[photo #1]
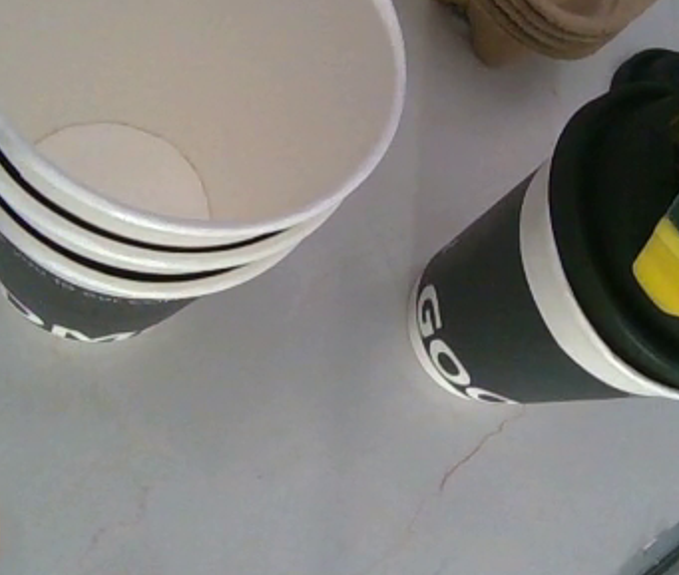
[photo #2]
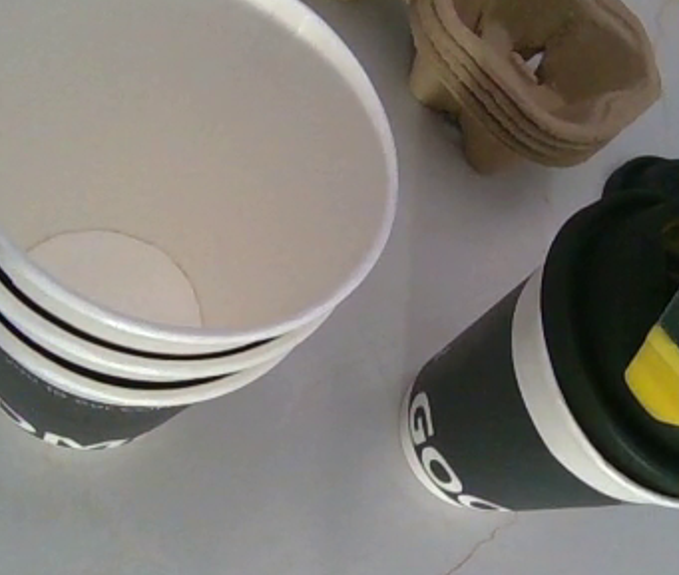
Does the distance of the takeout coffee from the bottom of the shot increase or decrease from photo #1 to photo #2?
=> decrease
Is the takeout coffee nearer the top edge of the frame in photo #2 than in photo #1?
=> no
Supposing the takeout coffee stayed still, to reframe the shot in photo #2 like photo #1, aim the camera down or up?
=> down
